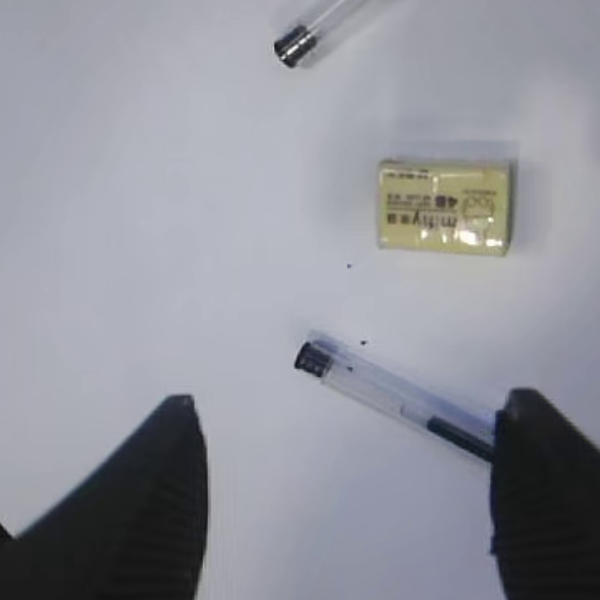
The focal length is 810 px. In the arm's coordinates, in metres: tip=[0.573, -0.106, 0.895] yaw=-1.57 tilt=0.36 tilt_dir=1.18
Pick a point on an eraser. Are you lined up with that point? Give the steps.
Eraser: pixel (444, 205)
Spot straight below the gripper: (450, 253)
Gap right in the picture ≈ -0.002 m
Gap up in the picture ≈ 0.012 m
Picture right, in the arm's axes = (cos(yaw), sin(yaw)) = (cos(-1.57), sin(-1.57)) = (0.001, -1.000)
Picture up, in the arm's axes = (-sin(yaw), cos(yaw)) = (1.000, 0.001)
Move = gap right * picture right + gap up * picture up = -0.002 * (0.001, -1.000) + 0.012 * (1.000, 0.001) = (0.012, 0.002) m
Goal = tip + move = (0.573, -0.106) + (0.012, 0.002) = (0.585, -0.104) m
Length of the move = sqrt(0.012^2 + 0.002^2) = 0.012 m
Lined up (within 0.02 m)? 0.012 < 0.02, so yes
